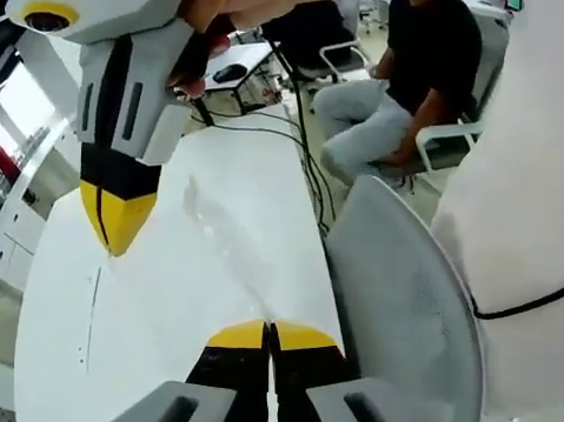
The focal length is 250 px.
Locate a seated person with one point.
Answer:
[402, 98]

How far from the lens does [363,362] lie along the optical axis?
30.2 cm

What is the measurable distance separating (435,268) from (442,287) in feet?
0.07

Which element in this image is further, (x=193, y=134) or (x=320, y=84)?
(x=320, y=84)

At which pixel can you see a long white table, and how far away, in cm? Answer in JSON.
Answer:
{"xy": [188, 262], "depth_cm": 47.4}

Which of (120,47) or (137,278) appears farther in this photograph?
(137,278)

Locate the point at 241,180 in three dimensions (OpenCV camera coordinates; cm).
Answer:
(-9.3, -7.1, 56.9)

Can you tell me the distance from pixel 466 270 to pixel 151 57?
0.966 feet

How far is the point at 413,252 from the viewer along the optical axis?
0.820ft

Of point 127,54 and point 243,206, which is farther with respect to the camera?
point 243,206

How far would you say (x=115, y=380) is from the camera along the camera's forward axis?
0.34m

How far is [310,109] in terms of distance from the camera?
1900 millimetres

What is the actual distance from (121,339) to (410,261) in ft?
1.81

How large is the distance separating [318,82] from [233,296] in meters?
2.05

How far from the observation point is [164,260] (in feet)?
1.62

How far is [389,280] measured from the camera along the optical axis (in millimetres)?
283

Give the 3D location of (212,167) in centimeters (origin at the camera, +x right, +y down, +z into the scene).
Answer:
(-18.1, -11.4, 62.5)

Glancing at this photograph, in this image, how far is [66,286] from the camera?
1.721 feet

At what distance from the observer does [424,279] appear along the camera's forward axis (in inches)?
9.19
